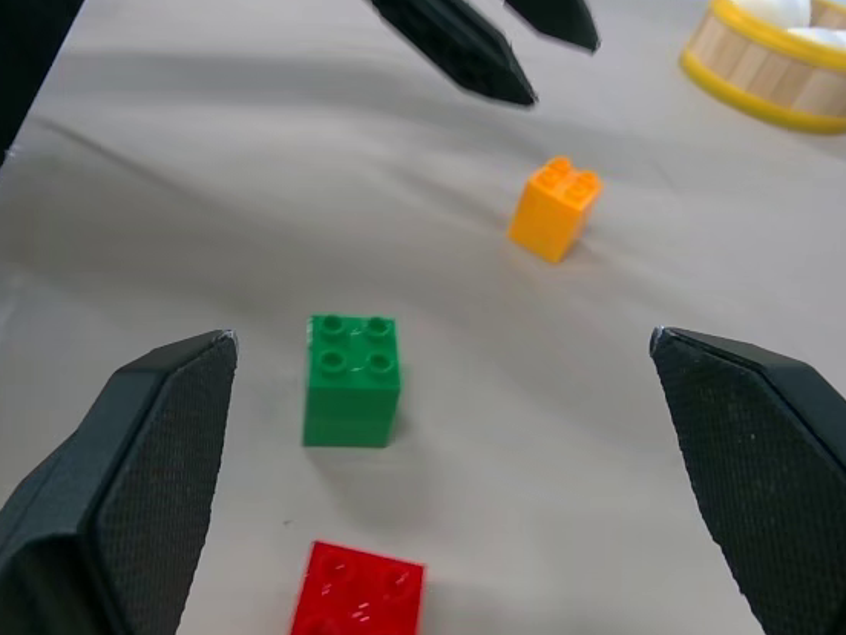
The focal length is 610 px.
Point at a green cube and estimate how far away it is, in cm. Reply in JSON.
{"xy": [353, 352], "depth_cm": 20.4}
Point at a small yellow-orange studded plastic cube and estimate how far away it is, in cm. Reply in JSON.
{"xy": [557, 201], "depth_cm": 28.5}
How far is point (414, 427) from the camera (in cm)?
22.6
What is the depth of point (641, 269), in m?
0.32
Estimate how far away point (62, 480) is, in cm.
6.1
